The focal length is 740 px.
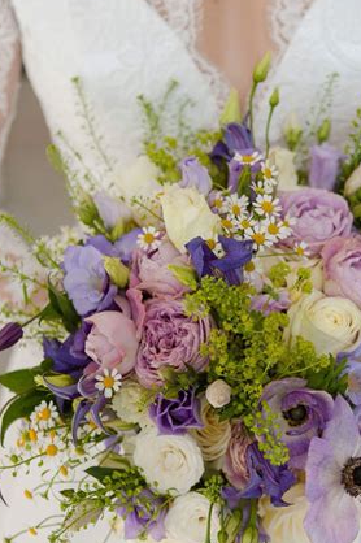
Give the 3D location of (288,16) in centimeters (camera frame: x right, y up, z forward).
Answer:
(17, 41, 119)

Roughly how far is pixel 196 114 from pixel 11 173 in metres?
2.20

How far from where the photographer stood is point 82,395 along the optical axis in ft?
2.37

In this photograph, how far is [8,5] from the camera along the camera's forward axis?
1.20 metres

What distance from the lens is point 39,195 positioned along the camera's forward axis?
3.13 meters

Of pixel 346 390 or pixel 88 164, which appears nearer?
pixel 346 390

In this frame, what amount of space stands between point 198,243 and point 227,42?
64 centimetres

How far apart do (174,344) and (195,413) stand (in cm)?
7

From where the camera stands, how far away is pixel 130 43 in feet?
3.89

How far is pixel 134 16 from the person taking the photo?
3.87ft

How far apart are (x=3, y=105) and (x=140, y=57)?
249mm

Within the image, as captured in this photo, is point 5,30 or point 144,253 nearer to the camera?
point 144,253

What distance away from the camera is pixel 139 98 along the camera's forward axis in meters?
1.09

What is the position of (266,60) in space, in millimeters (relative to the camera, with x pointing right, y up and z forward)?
(106, 258, 912)

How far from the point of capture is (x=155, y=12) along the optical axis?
1.18 metres

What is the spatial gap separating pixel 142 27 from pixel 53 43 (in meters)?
0.14

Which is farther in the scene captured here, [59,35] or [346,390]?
[59,35]

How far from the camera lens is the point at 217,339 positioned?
2.19 feet

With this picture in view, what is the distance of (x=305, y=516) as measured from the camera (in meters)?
0.64

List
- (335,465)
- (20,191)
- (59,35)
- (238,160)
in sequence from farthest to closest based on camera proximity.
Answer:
(20,191) > (59,35) > (238,160) > (335,465)

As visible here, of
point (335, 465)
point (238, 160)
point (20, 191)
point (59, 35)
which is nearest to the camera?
point (335, 465)

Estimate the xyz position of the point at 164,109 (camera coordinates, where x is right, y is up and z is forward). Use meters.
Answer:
(-0.03, 0.26, 1.21)

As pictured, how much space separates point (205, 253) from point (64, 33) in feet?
2.08
